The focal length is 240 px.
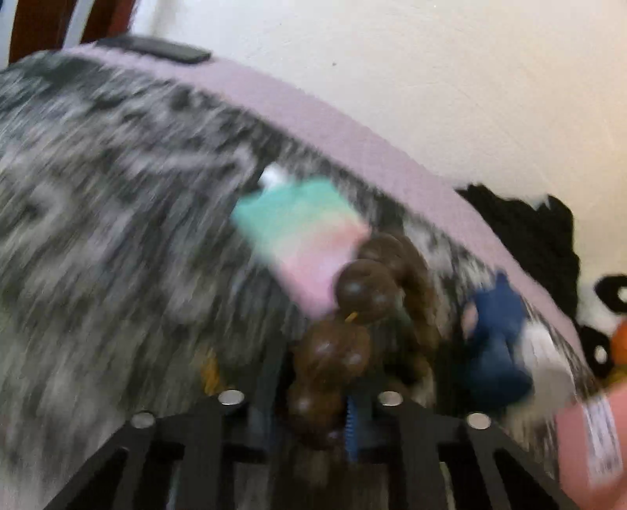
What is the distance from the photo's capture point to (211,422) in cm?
6.1

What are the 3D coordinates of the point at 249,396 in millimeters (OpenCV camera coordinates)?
(-20, 45, 75)

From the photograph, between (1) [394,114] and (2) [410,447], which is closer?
(2) [410,447]

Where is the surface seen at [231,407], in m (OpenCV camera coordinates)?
(-0.025, 0.046, 0.069)

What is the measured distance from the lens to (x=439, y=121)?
0.37m

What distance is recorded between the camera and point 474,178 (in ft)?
1.37

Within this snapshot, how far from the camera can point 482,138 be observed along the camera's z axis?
359 millimetres

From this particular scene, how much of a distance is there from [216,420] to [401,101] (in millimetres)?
515

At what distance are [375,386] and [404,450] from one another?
0.03 metres

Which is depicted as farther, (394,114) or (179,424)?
(394,114)

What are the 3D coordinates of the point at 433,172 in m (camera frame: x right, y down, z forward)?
(0.258, -0.188, 0.440)

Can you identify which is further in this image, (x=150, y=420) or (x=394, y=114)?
(x=394, y=114)

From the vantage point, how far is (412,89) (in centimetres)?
35.2

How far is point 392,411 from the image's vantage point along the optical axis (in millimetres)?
65

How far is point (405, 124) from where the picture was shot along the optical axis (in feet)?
1.31

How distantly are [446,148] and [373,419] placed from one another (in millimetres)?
505

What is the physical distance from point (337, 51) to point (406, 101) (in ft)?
0.53

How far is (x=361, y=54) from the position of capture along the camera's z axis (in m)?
0.33

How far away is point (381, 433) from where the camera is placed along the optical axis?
0.06 metres

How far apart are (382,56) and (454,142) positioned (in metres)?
0.22

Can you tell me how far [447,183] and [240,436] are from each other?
0.54 meters
